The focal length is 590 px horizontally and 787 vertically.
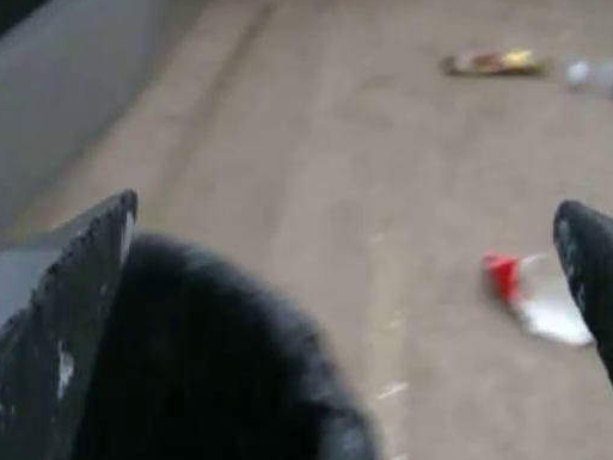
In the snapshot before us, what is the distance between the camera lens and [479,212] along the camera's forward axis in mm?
849

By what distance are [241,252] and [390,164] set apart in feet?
0.95

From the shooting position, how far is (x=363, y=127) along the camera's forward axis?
1004 mm

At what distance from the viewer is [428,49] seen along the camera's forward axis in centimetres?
124.1

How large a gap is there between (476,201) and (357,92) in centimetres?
32.4

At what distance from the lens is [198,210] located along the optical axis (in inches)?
32.47

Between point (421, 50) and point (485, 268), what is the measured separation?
1.899 feet

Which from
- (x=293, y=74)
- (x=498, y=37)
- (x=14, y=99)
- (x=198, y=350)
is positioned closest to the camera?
(x=198, y=350)

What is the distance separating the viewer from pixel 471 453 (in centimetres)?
57.0

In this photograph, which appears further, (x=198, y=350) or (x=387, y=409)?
(x=387, y=409)

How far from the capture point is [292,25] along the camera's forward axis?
4.303 feet

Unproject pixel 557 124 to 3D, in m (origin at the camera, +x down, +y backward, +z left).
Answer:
(-0.141, -1.036, -0.447)

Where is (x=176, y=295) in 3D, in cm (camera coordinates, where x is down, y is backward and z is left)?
(2.6, -31.1, 7.0)

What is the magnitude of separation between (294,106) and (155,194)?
1.019ft

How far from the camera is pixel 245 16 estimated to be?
4.415 ft

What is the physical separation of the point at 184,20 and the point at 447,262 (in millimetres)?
809

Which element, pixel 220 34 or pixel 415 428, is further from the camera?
pixel 220 34

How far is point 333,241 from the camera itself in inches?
31.04

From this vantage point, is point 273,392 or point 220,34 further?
point 220,34

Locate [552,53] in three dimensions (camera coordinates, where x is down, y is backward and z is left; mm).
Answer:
(-286, -1253, -531)

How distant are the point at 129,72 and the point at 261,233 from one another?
0.39 meters

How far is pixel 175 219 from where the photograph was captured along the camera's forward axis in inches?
31.90

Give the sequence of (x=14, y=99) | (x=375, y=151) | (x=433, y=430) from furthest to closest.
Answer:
(x=375, y=151)
(x=14, y=99)
(x=433, y=430)
